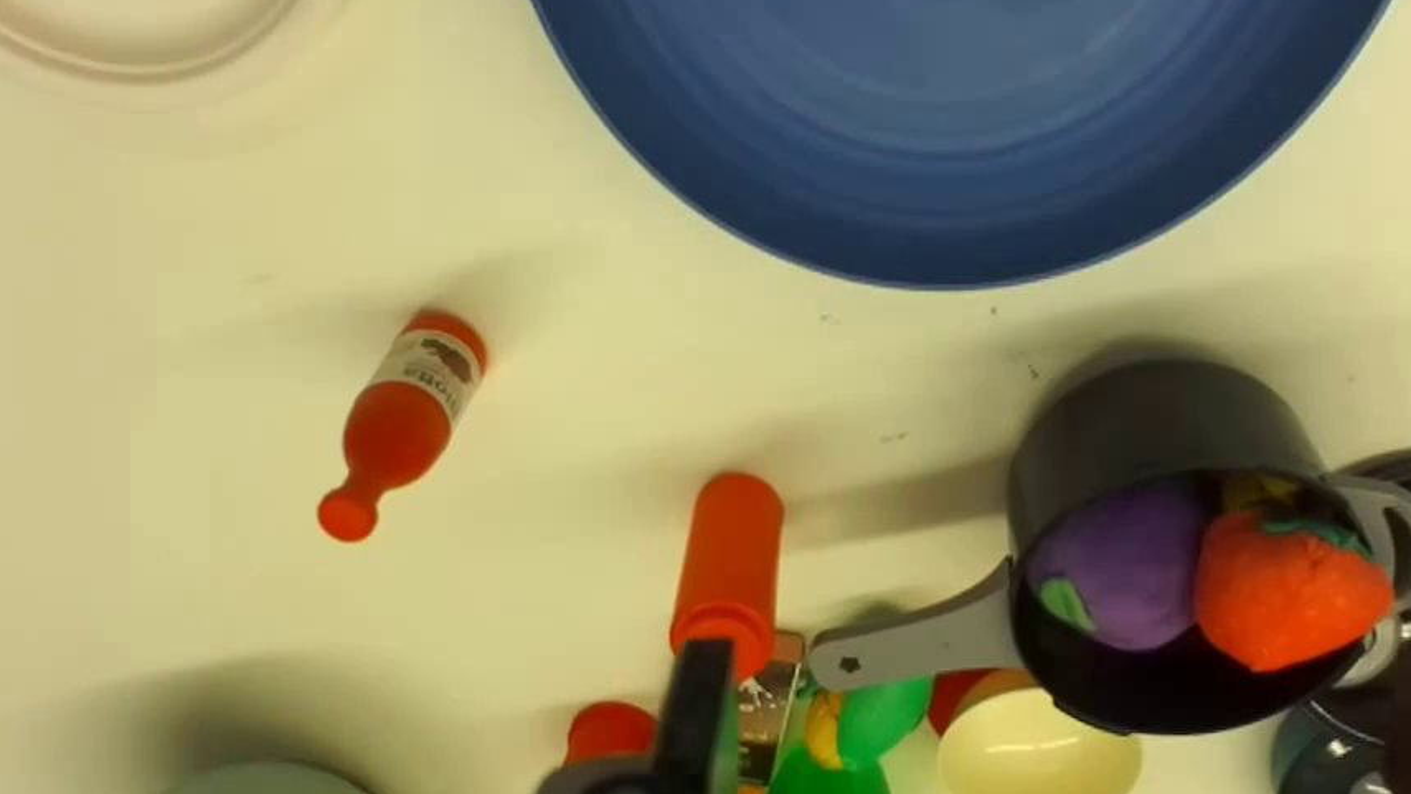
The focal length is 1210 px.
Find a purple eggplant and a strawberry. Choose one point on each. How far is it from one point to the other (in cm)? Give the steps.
Purple eggplant: pixel (1129, 563), depth ≈ 38.5 cm
Strawberry: pixel (1286, 591), depth ≈ 35.7 cm
Difference across the image ≈ 4.0 cm
Depth difference = 38.5 - 35.7 = 2.8 cm
Straight-line distance = √(difference across the image² + depth difference²) = √(4.0² + 2.8²) = 4.9 cm
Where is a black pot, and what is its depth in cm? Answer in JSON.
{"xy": [1165, 410], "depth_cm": 38.6}
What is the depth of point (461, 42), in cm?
38.7
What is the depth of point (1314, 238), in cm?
40.5
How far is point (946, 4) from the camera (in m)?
0.37
